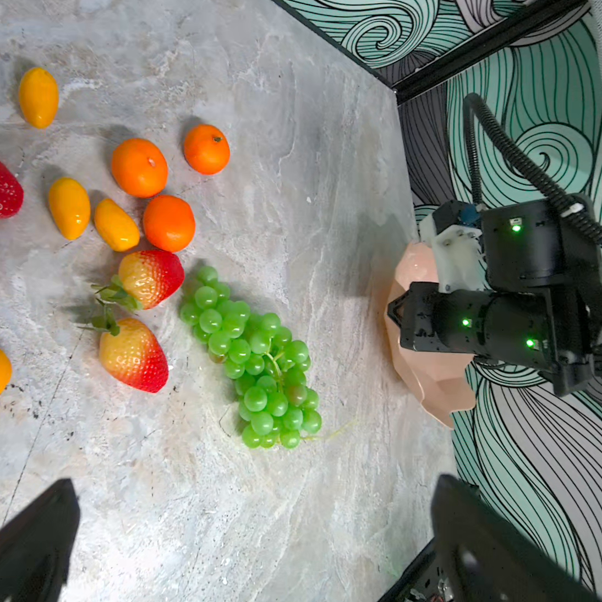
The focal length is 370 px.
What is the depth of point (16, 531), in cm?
7.4
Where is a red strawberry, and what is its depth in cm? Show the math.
Position in the image: (130, 351)
Endpoints: (112, 332), (161, 387)
Apparent size = sqrt((161 - 112)^2 + (387 - 332)^2) = 74 px
Actual size: about 5.4 cm
Distance from the camera = focal length * actual size / apparent size = 370 * 5.4 / 74 = 27.0 cm
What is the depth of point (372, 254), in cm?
54.9
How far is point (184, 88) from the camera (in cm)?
35.8
